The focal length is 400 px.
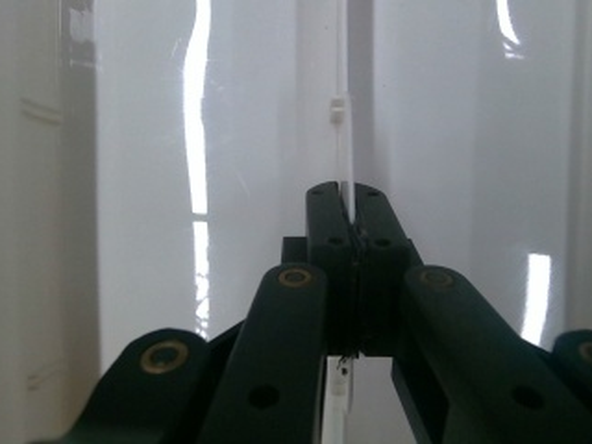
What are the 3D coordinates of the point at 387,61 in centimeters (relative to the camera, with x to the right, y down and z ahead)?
(4.0, -7.0, 17.4)

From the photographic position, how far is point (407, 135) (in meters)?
0.174

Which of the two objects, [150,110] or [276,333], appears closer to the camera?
[276,333]

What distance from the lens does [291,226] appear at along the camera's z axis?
0.181 m

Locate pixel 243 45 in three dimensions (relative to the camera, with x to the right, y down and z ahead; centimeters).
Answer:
(-2.3, -7.9, 18.1)

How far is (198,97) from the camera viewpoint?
0.184 meters

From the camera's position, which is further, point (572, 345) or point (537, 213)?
point (537, 213)

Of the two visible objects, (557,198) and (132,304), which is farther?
(132,304)

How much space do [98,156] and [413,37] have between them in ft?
0.498

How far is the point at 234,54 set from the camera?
181 millimetres

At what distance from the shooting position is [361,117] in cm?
17.6

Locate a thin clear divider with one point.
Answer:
[346,139]

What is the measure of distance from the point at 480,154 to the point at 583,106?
4.9 centimetres

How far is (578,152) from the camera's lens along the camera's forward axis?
167mm

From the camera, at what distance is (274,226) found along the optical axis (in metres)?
0.182

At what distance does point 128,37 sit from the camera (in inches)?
7.34

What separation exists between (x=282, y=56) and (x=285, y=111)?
25 millimetres

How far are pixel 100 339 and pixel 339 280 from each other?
15.3cm
